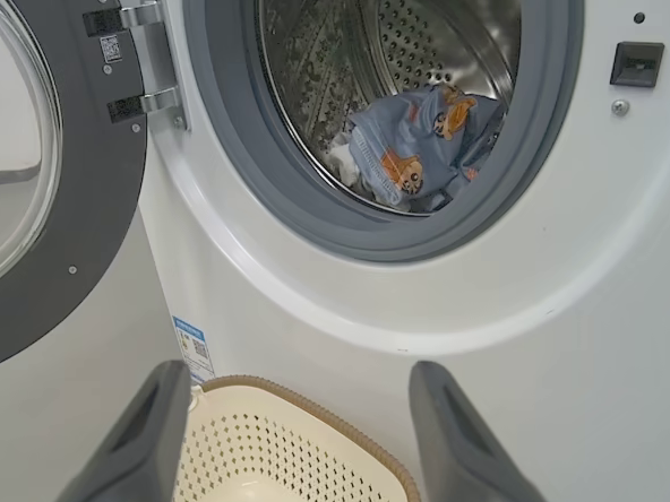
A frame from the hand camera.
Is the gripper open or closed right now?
The gripper is open, with a wide gap between its two fingers.
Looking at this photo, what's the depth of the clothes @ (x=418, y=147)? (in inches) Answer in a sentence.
Seen from the camera, the clothes @ (x=418, y=147) lies at a depth of 19.7 in.
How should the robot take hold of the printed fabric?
Pinch a loose fold gently and lift it out slowly so it doesn't snag on the rim.
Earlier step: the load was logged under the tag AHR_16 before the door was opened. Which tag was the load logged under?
AHR_16
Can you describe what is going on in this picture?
A white front-loading washing machine stands with its round door swung open to the left, and a bluish-grey cloth with cartoon figures lies in its metal drum beside something white. Below the opening is a cream basket with small holes and a tan rim. Two grey gripper fingers reach in from the bottom of the view.
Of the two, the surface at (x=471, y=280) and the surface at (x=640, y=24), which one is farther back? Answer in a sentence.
Of the surface at (x=471, y=280) and the surface at (x=640, y=24), the one with the larger depth is the surface at (x=471, y=280).
